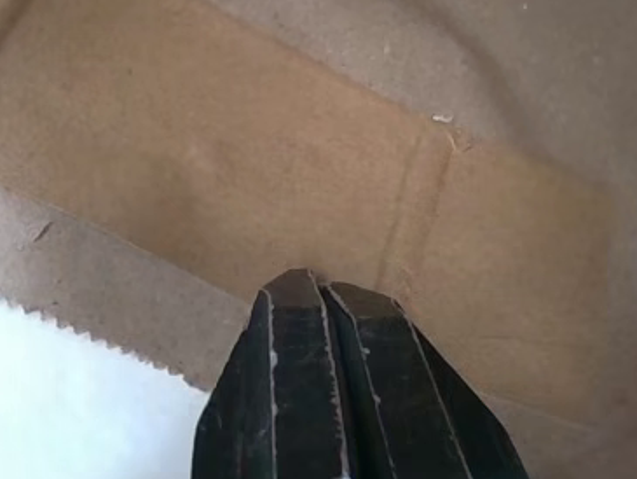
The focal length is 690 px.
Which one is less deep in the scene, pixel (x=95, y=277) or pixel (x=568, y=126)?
Pixel (x=95, y=277).
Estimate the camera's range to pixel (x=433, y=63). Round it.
That's 12 cm.
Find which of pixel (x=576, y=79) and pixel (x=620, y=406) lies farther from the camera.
Pixel (x=576, y=79) lies farther out.
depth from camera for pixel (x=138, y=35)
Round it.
The depth is 11 cm.
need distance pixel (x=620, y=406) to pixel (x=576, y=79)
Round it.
6 cm
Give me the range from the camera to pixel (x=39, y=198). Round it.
About 10 cm.
